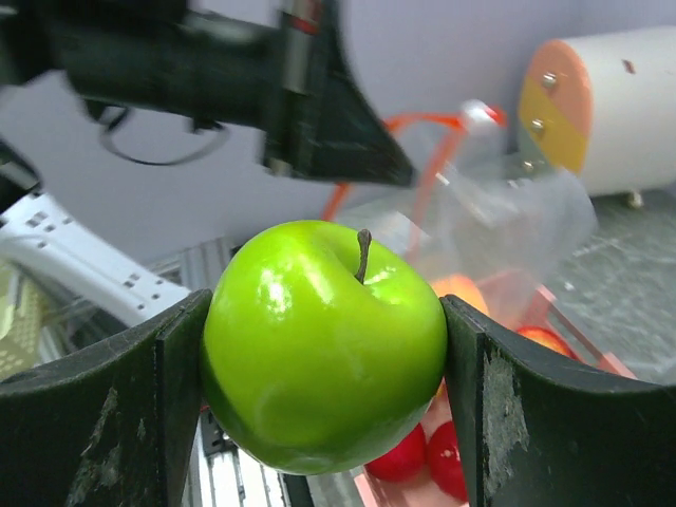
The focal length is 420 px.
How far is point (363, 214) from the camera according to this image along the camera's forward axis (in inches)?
30.51

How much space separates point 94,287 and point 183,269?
321 millimetres

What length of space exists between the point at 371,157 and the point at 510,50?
0.617m

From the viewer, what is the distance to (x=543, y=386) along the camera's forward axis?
73mm

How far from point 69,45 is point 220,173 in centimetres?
49.9

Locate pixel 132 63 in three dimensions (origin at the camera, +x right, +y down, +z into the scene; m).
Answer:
(-0.107, -0.093, 0.206)

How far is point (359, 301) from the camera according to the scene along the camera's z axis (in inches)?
4.41

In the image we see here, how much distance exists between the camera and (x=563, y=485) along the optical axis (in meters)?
0.067

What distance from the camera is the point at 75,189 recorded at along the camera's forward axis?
2.063ft

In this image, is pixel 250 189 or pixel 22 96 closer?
pixel 22 96

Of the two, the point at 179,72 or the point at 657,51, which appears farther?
the point at 657,51

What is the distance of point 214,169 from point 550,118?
0.536 meters

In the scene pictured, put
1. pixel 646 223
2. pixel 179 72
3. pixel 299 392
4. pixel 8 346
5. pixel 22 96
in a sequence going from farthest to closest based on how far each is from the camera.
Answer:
pixel 646 223 > pixel 8 346 > pixel 22 96 > pixel 179 72 > pixel 299 392

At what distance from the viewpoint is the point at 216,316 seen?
118 mm

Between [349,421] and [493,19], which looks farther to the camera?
[493,19]

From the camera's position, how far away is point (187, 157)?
65.5 cm

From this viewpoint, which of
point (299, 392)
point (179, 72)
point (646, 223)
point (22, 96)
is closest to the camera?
point (299, 392)

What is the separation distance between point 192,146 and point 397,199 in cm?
37.5

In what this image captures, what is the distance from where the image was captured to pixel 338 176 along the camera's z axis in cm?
25.5

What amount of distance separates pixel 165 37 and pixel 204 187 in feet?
1.707

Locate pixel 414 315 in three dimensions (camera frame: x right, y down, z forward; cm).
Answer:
(2.0, 1.8, 11.9)

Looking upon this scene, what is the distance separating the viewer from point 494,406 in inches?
3.73

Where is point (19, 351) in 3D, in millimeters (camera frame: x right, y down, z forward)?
(-479, 148, 602)
